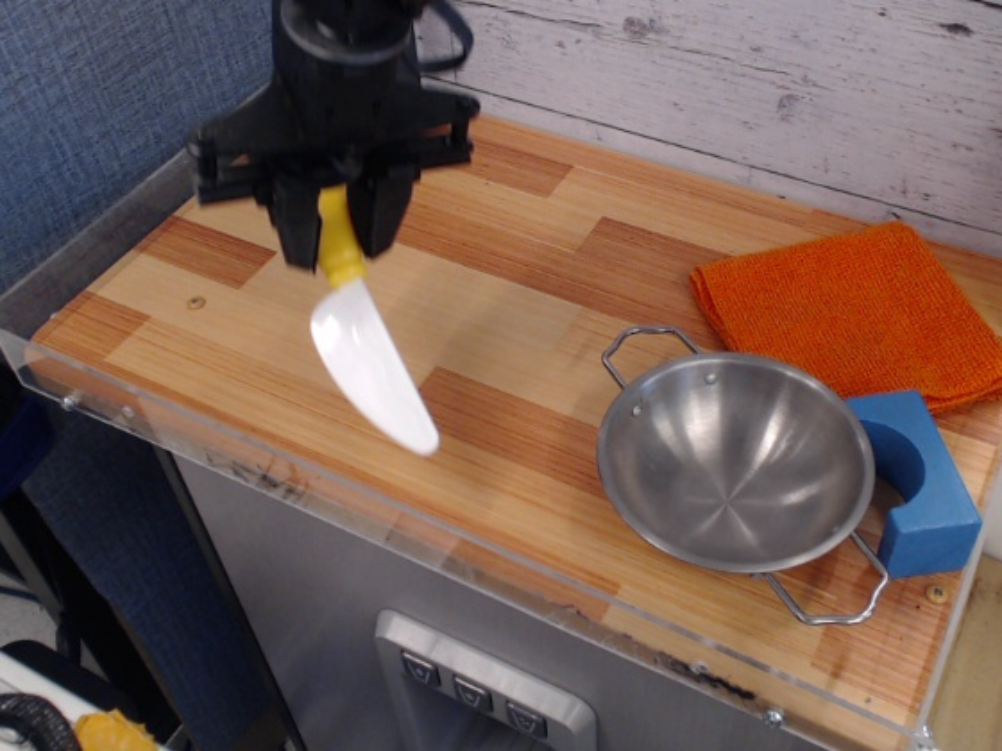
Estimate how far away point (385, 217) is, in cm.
40.9
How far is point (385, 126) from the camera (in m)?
0.38
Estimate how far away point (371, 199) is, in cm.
41.0
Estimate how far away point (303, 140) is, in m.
0.37
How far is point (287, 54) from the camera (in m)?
0.37
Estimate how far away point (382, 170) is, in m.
0.39
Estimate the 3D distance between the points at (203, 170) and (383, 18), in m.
0.09
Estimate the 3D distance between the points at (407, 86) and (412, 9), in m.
0.07
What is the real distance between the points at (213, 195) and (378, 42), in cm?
8.5
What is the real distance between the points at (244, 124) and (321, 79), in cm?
3.9
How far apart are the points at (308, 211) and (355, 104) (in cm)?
4.8
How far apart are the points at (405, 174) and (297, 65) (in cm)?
5.6
